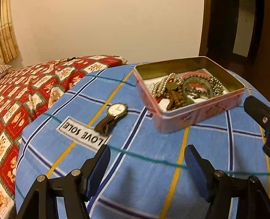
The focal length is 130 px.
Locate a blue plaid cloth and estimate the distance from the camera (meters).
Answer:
[145,178], 0.148 meters

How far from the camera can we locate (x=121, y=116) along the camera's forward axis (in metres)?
0.233

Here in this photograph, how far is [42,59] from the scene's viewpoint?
1748 mm

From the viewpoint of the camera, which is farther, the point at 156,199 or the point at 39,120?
the point at 39,120

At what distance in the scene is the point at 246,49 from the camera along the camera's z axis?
1925 mm

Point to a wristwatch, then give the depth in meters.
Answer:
(113,115), 0.225 meters

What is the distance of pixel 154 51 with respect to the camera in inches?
50.28

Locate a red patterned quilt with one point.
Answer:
(8, 115)

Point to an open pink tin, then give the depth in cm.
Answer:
[198,112], 18.7 cm

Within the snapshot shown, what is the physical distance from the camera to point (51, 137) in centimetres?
19.1

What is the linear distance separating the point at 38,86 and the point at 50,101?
151 mm

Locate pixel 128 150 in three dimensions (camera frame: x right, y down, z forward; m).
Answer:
(-0.009, 0.059, 0.182)

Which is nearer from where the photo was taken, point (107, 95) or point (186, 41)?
point (107, 95)

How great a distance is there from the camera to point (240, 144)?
0.157 m

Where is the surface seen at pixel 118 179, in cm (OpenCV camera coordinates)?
(-2.3, 8.9, 14.9)

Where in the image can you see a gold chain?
[62, 60]

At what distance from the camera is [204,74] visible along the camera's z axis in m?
0.284

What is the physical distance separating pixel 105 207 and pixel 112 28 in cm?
149.1

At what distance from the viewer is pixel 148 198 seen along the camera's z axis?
12.7 cm

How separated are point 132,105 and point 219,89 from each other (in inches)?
7.47

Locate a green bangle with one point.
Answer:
(188, 89)

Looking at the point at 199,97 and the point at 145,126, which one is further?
the point at 199,97

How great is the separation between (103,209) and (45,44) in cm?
230.1
